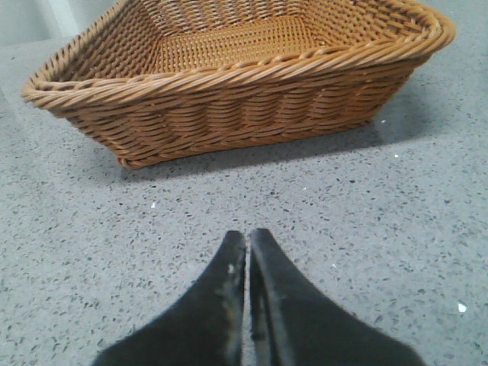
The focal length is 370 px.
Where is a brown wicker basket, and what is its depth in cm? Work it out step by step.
Pixel: (228, 99)
Edges: (25, 84), (403, 84)
Size in the image = 403 - 25 = 378 px
Real size ~ 21.6 cm
Distance from the camera = focal length * real size / size in the image = 370 * 21.6 / 378 = 21.1 cm
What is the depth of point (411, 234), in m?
0.174
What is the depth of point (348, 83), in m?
0.205
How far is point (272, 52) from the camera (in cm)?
36.6
